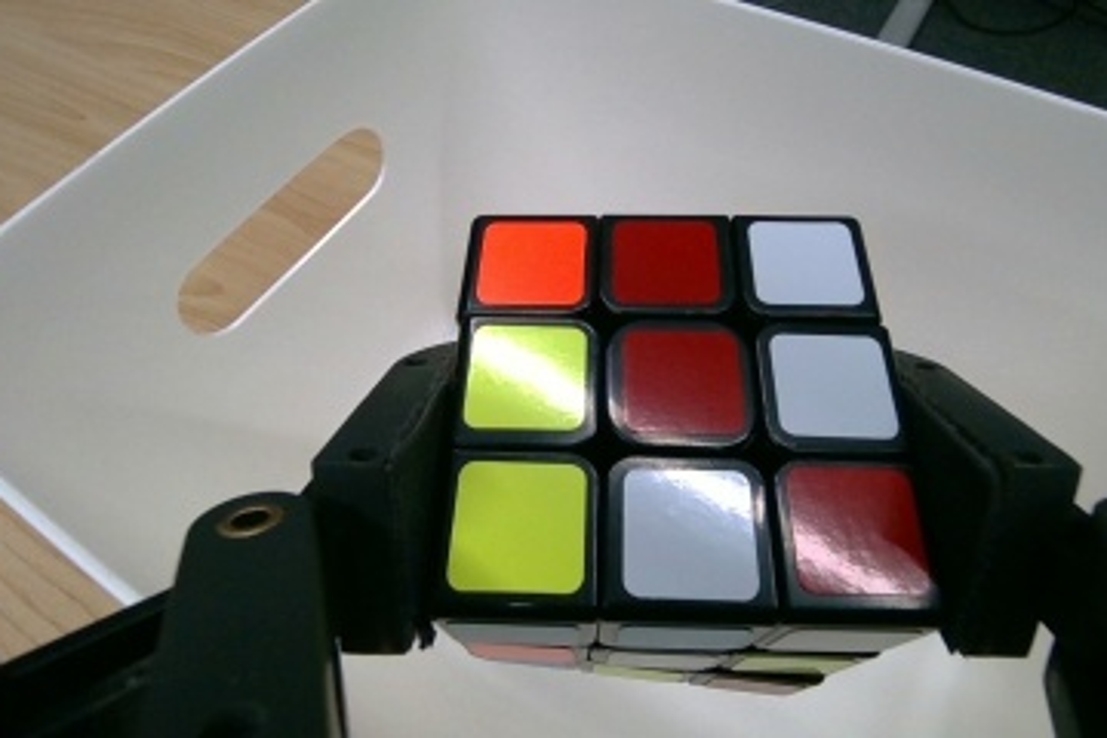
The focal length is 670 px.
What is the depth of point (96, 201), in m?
0.150
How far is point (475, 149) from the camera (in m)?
0.244
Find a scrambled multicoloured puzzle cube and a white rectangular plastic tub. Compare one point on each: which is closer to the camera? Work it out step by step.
Scrambled multicoloured puzzle cube: pixel (684, 527), depth ≈ 8.0 cm
White rectangular plastic tub: pixel (1062, 222), depth ≈ 16.7 cm
Compare the depths: 8.0 < 16.7
Answer: scrambled multicoloured puzzle cube
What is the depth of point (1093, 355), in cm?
18.5
